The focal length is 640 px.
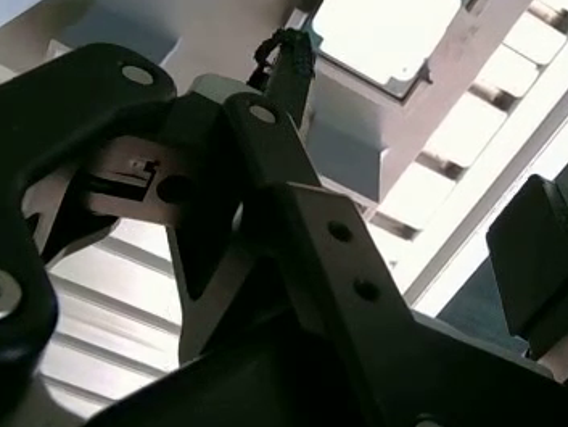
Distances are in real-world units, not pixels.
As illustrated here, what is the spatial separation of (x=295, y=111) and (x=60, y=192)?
0.05 meters

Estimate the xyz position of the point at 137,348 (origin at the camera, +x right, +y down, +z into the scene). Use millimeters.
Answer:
(-80, 75, 374)

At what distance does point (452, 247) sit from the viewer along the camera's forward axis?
1.001ft

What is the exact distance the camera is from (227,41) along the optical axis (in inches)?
9.87

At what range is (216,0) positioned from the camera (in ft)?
0.79

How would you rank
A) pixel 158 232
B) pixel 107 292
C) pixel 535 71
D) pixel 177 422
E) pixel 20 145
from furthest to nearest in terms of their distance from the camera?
pixel 107 292 > pixel 158 232 > pixel 535 71 > pixel 20 145 > pixel 177 422

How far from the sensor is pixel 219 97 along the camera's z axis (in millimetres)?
123

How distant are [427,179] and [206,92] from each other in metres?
0.18

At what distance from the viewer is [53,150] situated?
89 mm

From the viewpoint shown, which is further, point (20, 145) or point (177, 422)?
point (20, 145)

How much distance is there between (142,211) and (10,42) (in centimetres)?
19.0

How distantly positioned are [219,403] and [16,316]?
0.072 feet

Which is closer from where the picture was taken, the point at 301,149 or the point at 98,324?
the point at 301,149

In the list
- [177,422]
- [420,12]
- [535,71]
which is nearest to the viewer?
[177,422]

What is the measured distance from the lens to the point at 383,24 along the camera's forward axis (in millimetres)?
221

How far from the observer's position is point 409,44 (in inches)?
8.81

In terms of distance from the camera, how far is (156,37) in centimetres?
25.1

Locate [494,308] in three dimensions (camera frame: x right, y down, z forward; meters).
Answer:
(0.490, 0.222, 1.449)

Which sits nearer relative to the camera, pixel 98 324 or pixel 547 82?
pixel 547 82

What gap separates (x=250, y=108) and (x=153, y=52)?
14.1cm

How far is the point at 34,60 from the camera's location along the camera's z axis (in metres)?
0.27

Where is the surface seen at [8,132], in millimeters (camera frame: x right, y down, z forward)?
(-36, -11, 88)
